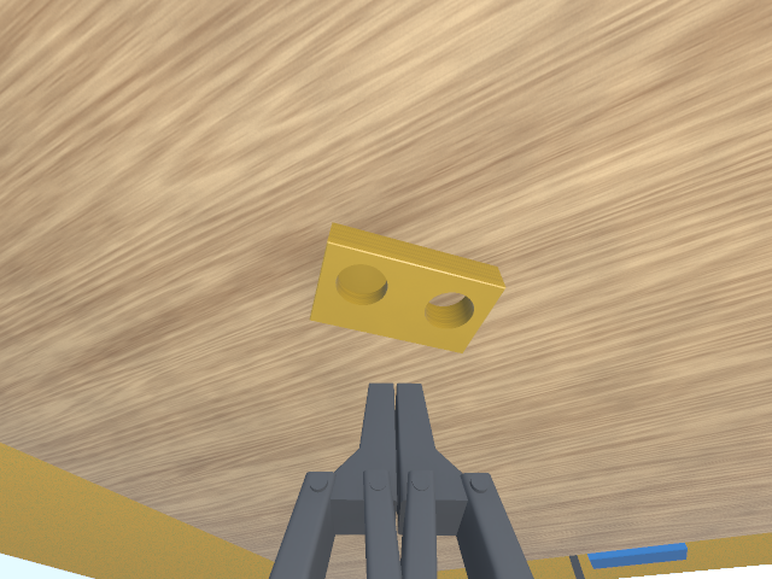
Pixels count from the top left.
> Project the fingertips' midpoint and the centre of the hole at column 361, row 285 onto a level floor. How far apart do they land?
About 1.6 centimeters
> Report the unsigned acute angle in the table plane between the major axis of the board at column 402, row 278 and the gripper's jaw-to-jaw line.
About 15°
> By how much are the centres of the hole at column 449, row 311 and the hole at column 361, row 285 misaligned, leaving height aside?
About 4.7 centimeters
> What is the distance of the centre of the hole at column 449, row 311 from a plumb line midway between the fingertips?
About 3.0 centimeters
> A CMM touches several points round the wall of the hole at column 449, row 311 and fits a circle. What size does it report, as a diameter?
About 2.5 centimeters
